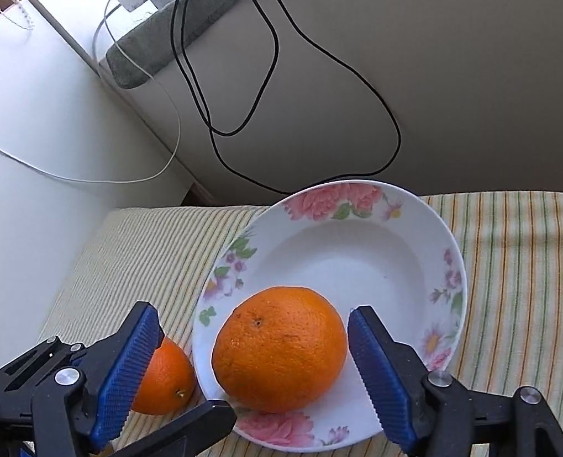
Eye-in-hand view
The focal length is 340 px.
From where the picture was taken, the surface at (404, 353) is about 89 mm away.
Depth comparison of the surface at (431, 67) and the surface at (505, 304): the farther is the surface at (431, 67).
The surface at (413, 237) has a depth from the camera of 196 mm.
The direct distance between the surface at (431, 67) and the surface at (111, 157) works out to 515 mm.
